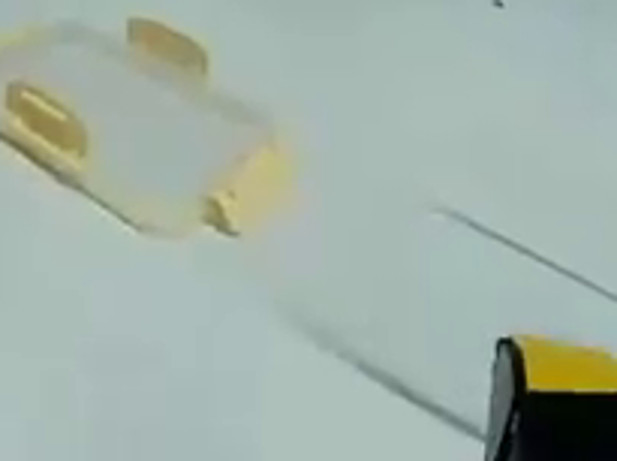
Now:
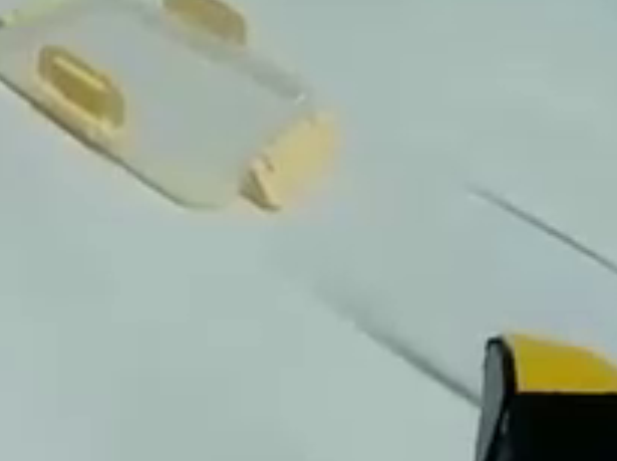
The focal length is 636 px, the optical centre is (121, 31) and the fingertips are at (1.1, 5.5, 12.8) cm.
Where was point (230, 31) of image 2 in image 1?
[192, 62]
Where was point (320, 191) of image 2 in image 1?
[282, 216]
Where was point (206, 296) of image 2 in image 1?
[170, 321]
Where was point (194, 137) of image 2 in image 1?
[156, 166]
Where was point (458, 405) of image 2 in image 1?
[427, 420]
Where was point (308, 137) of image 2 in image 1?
[270, 164]
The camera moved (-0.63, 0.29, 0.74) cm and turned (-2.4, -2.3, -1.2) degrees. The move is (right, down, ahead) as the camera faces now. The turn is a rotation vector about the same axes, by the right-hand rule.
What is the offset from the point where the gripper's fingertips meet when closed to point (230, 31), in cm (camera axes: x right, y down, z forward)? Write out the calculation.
Match in image 1: (192, 62)
Lens distortion: too large to triangulate
Estimated depth ≈ 35.3 cm
Right of the camera = (x - centre x) × depth / focal length = (230 - 121) × 35.3 / 636 = 6.0 cm
Down from the camera = (y - centre y) × depth / focal length = (31 - 31) × 35.3 / 636 = 0.0 cm
Offset = (right, down, depth) - fingertips = (6.0, 0.0, 35.3) - (1.1, 5.5, 12.8) = (4.9, -5.5, 22.5) cm
Would closing now pinch that exact spot? no
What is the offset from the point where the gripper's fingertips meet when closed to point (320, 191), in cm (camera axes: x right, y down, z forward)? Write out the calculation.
Match in image 1: (282, 216)
Lens distortion: too large to triangulate
Estimated depth ≈ 27.8 cm
Right of the camera ≈ 9.2 cm
Down from the camera ≈ 7.4 cm
Offset = (right, down, depth) - fingertips = (9.2, 7.4, 27.8) - (1.1, 5.5, 12.8) = (8.1, 1.9, 15.0) cm
Would closing now pinch that exact spot? no
